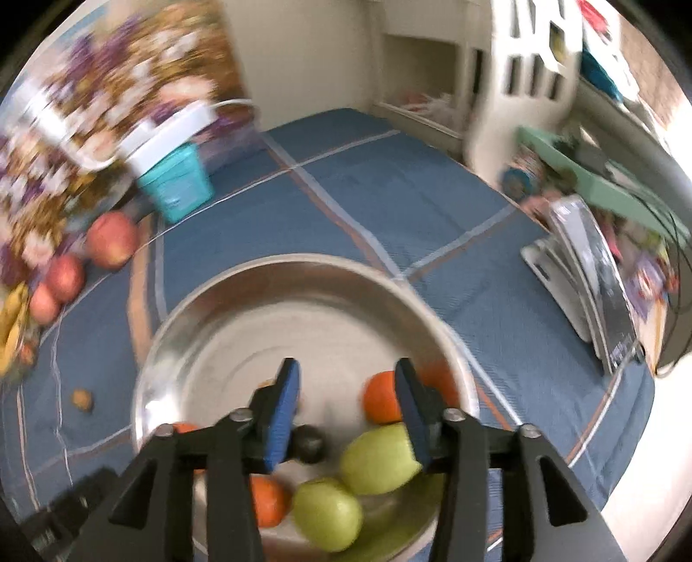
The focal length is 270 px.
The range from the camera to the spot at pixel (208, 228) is 28.0cm.
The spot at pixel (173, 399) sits 17.4cm from the camera.
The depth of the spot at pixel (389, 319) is 18.9cm.
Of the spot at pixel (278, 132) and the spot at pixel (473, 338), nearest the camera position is the spot at pixel (473, 338).
